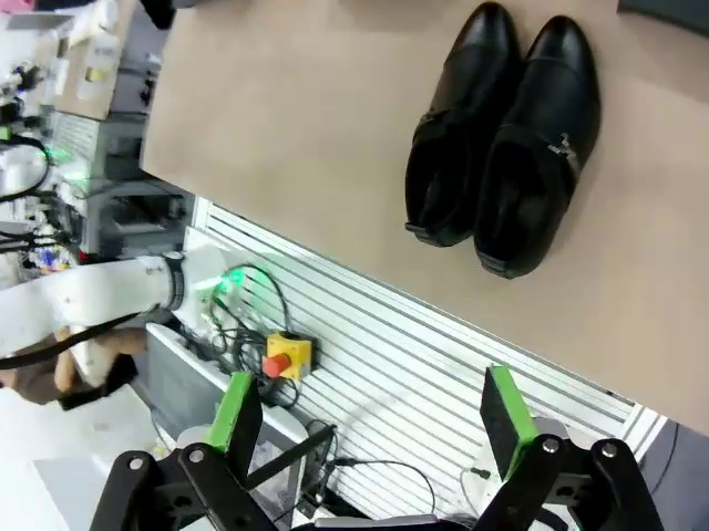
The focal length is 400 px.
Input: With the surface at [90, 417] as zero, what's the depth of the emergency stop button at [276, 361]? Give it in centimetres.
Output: -179 centimeters
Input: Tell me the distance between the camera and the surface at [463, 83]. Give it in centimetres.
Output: 34 centimeters
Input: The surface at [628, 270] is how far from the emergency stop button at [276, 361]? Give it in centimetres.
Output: 57 centimeters
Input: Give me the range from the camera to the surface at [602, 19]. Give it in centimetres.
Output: 30 centimeters
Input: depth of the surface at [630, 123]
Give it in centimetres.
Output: 31 centimeters
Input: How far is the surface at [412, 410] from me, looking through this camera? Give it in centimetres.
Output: 65 centimeters
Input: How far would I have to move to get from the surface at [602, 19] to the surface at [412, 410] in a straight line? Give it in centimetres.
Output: 63 centimeters
